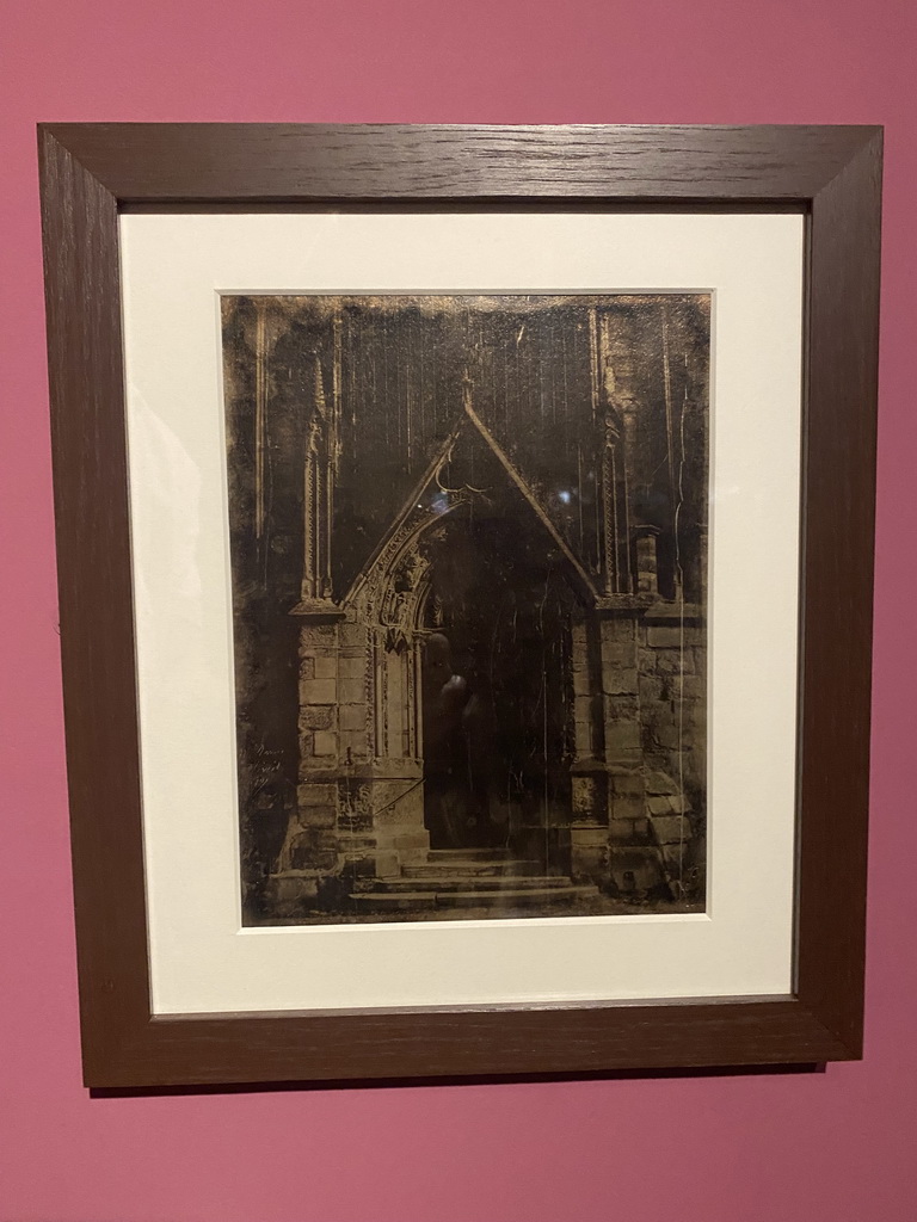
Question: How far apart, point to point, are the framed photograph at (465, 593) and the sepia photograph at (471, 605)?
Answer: Around 0.005 metres

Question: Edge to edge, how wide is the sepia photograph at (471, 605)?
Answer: Around 0.167 metres

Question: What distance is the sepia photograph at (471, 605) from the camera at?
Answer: Around 0.347 metres

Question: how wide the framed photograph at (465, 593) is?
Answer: Around 0.287 metres

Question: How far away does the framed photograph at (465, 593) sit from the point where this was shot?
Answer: Around 0.346 metres

